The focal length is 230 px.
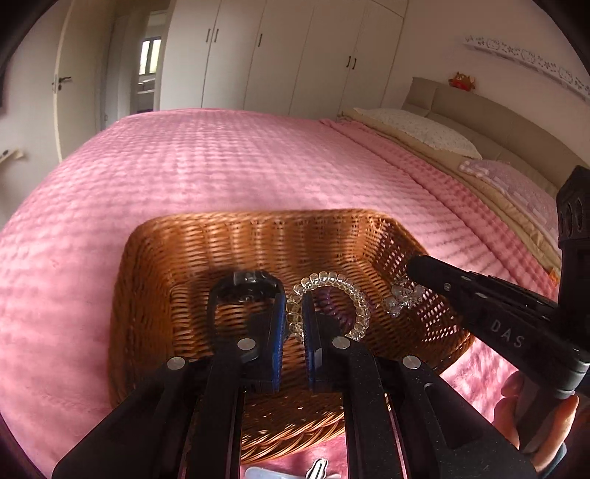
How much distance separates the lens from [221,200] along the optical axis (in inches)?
12.60

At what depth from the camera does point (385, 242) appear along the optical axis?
0.263m

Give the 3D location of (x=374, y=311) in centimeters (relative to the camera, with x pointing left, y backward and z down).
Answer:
(-8.1, -21.4, 6.9)

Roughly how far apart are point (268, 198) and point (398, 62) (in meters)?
2.365

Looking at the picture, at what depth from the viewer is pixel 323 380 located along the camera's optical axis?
65 mm

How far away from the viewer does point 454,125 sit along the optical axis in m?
1.078

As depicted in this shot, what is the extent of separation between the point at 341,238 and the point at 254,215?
0.345 ft

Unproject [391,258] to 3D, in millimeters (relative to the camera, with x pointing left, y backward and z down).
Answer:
(-115, -253, 17)

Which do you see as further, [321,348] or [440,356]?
[440,356]

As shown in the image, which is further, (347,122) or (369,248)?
(347,122)

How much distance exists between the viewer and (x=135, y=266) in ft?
0.459

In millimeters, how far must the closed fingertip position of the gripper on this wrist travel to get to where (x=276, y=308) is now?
29

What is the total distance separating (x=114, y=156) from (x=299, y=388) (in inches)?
23.55

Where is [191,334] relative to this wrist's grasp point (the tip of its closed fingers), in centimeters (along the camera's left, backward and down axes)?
(8.2, -2.7, 3.7)

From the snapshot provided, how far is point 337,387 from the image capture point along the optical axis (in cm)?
6.4

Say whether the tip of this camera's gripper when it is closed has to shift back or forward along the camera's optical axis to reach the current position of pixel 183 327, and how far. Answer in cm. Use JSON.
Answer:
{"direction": "forward", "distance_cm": 2.9}

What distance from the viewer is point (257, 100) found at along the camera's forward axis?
5.256 feet

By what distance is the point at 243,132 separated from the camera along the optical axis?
65.3 centimetres

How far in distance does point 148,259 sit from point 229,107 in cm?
185.3

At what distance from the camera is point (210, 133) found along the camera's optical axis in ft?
1.942

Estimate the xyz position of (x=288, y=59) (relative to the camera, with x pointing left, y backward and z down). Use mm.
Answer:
(52, -1411, -1521)

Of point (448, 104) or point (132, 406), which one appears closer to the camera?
point (132, 406)

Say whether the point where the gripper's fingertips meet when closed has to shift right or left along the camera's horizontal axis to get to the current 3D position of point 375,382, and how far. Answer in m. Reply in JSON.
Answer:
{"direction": "right", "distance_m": 0.025}

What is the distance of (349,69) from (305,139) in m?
1.579

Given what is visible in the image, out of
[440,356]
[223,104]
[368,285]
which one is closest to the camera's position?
[440,356]

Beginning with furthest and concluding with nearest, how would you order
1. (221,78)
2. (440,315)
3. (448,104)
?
(221,78)
(448,104)
(440,315)

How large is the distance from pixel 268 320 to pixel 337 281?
6.1 centimetres
